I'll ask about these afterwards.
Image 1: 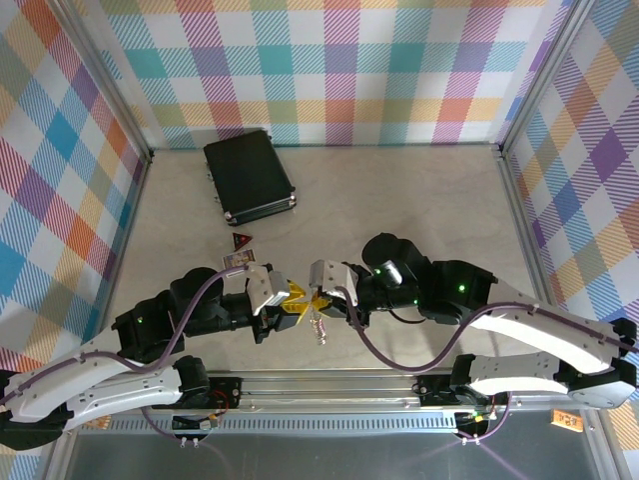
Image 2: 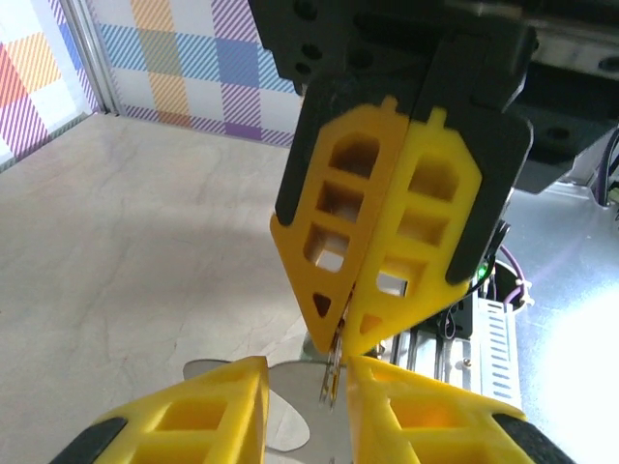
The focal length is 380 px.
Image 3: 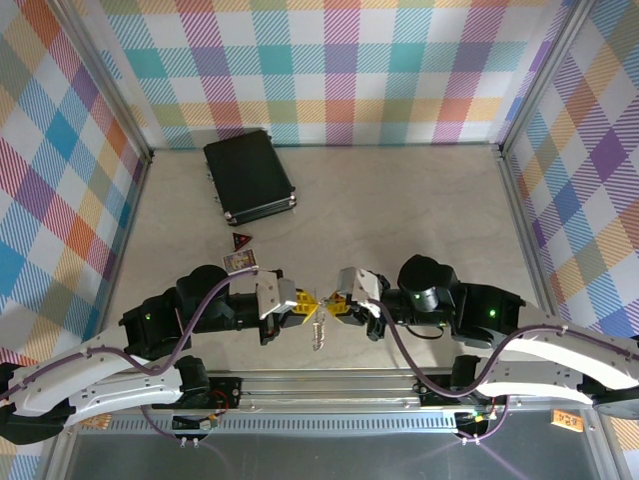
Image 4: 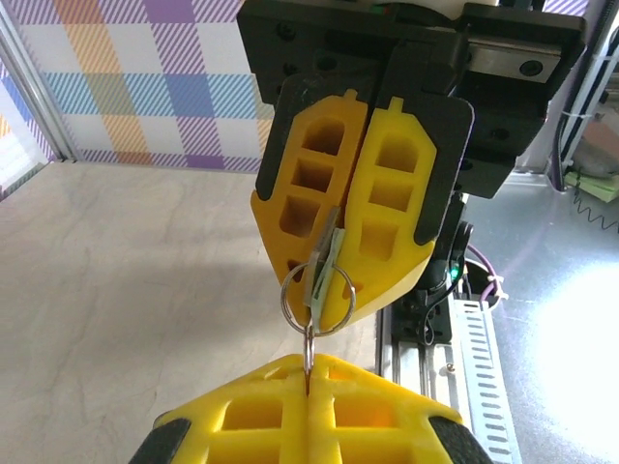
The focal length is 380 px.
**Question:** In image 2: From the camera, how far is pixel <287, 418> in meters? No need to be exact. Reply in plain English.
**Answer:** The depth is 0.38 m.

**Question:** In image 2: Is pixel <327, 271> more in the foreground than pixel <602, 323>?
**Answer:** Yep.

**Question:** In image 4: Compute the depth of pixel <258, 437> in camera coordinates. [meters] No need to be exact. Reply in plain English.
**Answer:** Approximately 0.06 m.

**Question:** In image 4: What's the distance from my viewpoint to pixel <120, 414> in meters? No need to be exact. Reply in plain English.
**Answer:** I'd say 0.40 m.

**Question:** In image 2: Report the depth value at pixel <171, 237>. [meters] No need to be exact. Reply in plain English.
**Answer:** Maybe 0.56 m.

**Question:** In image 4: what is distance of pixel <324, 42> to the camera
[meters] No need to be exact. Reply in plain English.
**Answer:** It's roughly 0.11 m from the lens.

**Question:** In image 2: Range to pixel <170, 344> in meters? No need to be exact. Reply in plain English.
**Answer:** 0.43 m, roughly.

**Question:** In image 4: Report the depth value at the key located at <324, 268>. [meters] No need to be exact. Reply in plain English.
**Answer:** I'd say 0.09 m.

